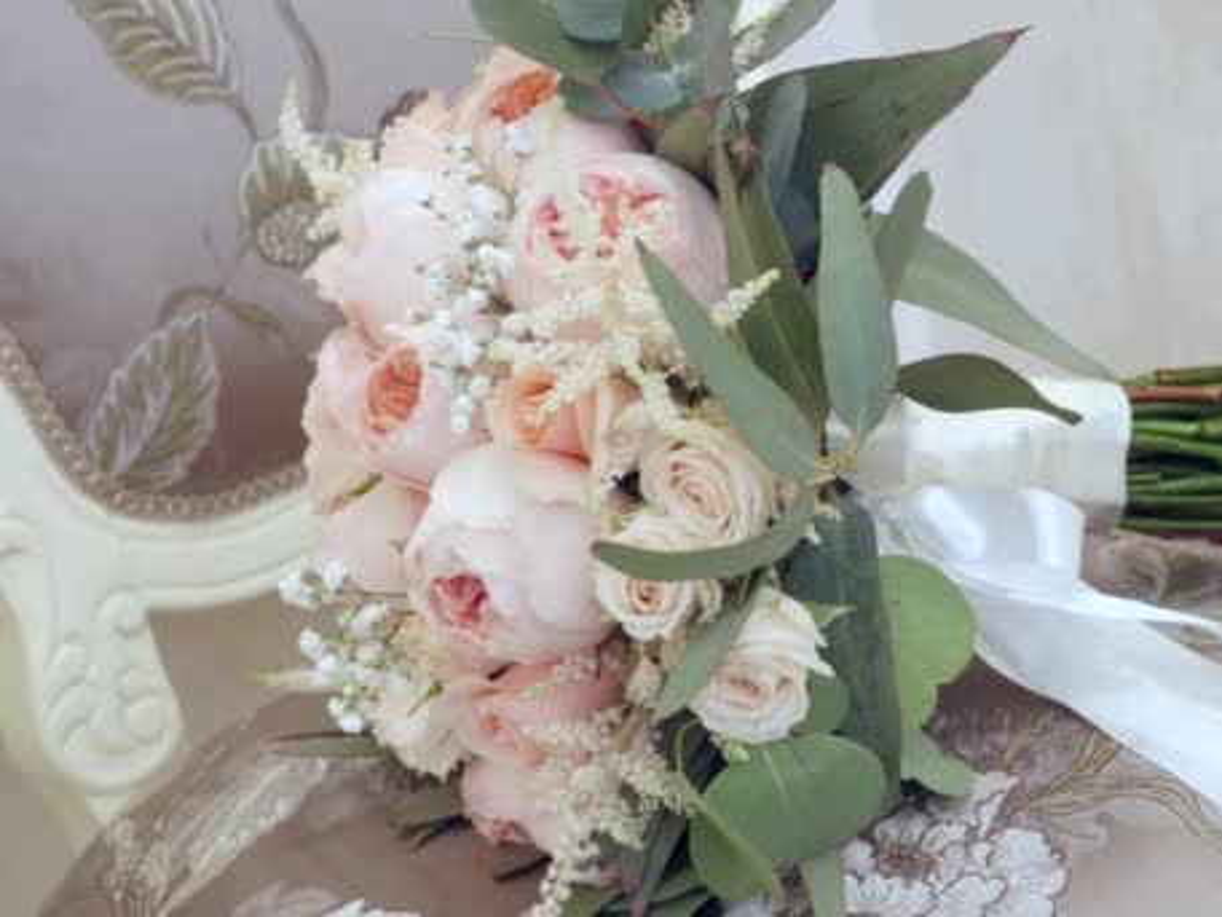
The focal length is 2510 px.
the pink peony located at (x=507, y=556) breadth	6.6 centimeters
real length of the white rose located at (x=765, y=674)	4.5 centimeters
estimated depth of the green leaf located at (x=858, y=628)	76.6 centimeters
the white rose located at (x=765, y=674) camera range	73.9 centimeters
